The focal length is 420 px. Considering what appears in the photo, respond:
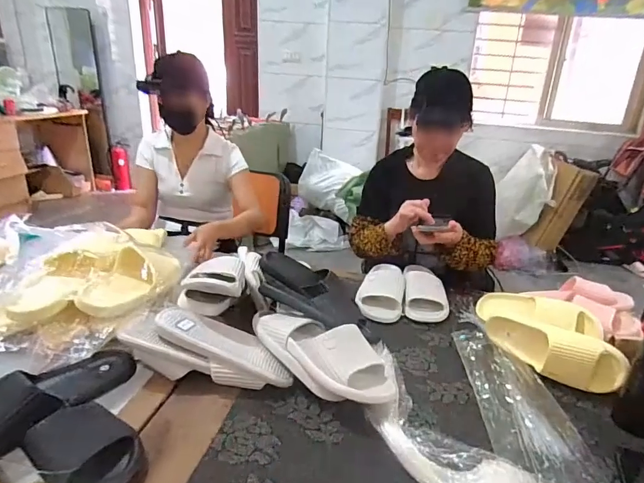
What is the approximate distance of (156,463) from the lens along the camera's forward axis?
23.84 inches

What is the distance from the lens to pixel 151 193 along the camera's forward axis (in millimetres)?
1507

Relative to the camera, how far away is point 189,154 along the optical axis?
148.3cm

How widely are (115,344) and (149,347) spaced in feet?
0.248

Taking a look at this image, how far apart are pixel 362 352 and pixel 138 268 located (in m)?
0.483

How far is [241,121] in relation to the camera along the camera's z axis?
274.2cm

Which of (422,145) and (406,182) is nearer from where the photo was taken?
(422,145)

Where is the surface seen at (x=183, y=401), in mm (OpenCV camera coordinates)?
(-230, 268, 717)

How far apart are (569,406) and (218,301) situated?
0.699m

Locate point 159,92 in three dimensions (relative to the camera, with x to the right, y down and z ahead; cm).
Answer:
(-51.4, -47.4, 136.3)

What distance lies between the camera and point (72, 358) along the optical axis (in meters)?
0.733

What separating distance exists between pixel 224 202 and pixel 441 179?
78.9 cm

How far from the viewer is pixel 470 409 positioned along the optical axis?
28.34 inches

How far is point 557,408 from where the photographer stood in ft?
2.347

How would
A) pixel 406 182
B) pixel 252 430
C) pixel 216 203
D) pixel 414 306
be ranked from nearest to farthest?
1. pixel 252 430
2. pixel 414 306
3. pixel 406 182
4. pixel 216 203

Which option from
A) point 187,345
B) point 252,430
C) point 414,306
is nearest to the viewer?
point 252,430

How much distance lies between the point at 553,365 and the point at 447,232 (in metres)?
0.367

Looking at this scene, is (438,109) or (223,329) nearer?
(223,329)

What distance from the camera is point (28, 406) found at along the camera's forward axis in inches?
23.69

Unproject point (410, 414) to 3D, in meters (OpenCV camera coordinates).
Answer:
(0.151, 0.293, 0.699)

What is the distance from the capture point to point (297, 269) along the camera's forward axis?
37.39 inches

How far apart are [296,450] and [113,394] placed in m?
0.312

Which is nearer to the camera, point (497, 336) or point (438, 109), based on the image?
point (497, 336)
